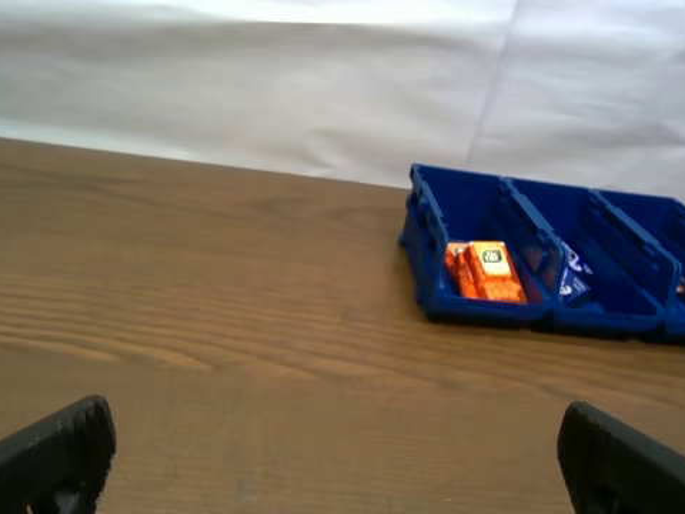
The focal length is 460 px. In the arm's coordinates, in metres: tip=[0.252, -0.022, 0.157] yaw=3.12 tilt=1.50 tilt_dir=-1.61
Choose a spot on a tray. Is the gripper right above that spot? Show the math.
Tray: pixel (594, 321)
Going straight down, the gripper lands: below the image
Gap right in the image ≈ 0.232 m
Gap up in the image ≈ 0.252 m
Image right, in the arm's axes = (cos(yaw), sin(yaw)) = (cos(3.12), sin(3.12)) = (-1.000, 0.022)
Image up, in the arm's axes = (-sin(yaw), cos(yaw)) = (-0.022, -1.000)
Move = gap right × image right + gap up × image up = 0.232 × (-1.000, 0.022) + 0.252 × (-0.022, -1.000) = (-0.238, -0.247) m
Target = tip + move = (0.252, -0.022) + (-0.238, -0.247) = (0.014, -0.269) m
Distance to move = √((-0.238)² + (-0.247)²) = 0.343 m
Lined up (within 0.02 m)? 0.343 ≥ 0.02, so no
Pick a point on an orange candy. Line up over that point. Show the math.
Orange candy: pixel (483, 271)
Going straight down, the gripper lands: below the image
Gap right in the image ≈ 0.136 m
Gap up in the image ≈ 0.276 m
Image right, in the arm's axes = (cos(yaw), sin(yaw)) = (cos(3.12), sin(3.12)) = (-1.000, 0.022)
Image up, in the arm's axes = (-sin(yaw), cos(yaw)) = (-0.022, -1.000)
Move = gap right × image right + gap up × image up = 0.136 × (-1.000, 0.022) + 0.276 × (-0.022, -1.000) = (-0.142, -0.273) m
Target = tip + move = (0.252, -0.022) + (-0.142, -0.273) = (0.110, -0.295) m
Distance to move = √((-0.142)² + (-0.273)²) = 0.308 m
Lined up already (within 0.02 m)? 0.308 ≥ 0.02, so no
